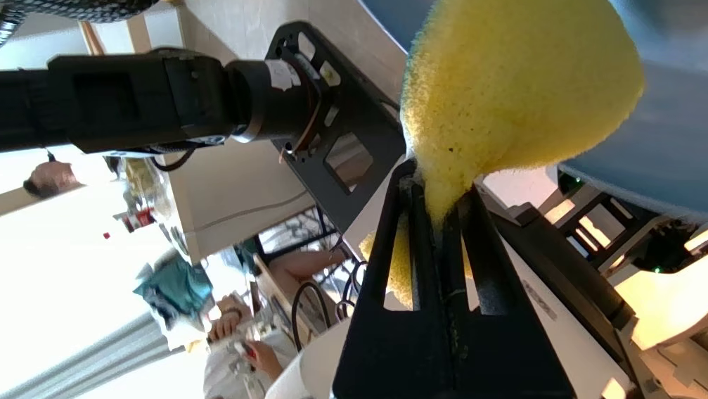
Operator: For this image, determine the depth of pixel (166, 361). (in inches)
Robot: Measured from the camera, pixel (166, 361) is 183.2 in away.
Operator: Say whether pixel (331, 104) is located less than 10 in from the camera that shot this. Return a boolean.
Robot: false
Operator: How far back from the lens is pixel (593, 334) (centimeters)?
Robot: The distance between the lens and pixel (593, 334) is 38.0 cm.
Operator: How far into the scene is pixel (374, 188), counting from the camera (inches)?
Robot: The depth of pixel (374, 188) is 18.7 in.
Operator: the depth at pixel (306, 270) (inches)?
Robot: The range from the camera to pixel (306, 270) is 89.0 in.
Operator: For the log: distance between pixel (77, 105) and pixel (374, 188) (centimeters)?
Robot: The real-world distance between pixel (77, 105) and pixel (374, 188) is approximately 26.6 cm.
